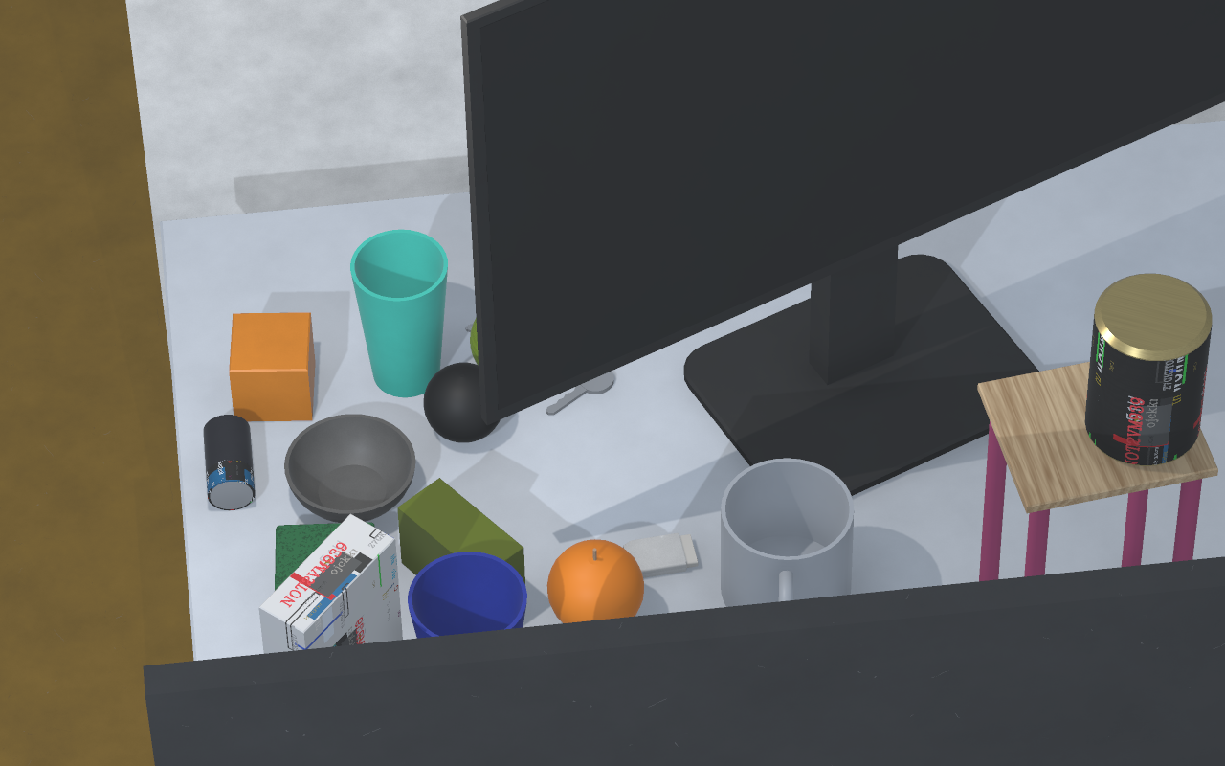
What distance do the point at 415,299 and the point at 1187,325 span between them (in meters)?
0.590

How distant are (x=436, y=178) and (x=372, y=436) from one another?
1.442ft

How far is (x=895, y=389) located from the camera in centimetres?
345.1

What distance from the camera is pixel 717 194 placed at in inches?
127.02

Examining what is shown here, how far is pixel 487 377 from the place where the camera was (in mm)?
3231

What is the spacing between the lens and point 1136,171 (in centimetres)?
360.3

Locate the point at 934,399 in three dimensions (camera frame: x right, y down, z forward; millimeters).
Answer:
(228, 12, 3444)

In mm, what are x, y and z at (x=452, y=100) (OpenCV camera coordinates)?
(-123, -217, 3745)

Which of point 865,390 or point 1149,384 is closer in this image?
point 1149,384

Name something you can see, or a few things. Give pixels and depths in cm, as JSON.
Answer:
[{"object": "key", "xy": [588, 388], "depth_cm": 346.4}, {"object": "can", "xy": [1147, 369], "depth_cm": 305.2}]

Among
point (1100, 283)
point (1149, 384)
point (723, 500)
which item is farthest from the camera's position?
point (1100, 283)

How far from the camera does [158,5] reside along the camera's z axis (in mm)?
3634

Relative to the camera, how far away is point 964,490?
11.159 ft

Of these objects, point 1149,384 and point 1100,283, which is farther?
point 1100,283

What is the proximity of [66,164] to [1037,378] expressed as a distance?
1924mm

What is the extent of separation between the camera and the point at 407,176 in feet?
12.473

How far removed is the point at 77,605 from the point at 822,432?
1284 millimetres

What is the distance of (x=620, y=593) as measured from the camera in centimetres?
328.1
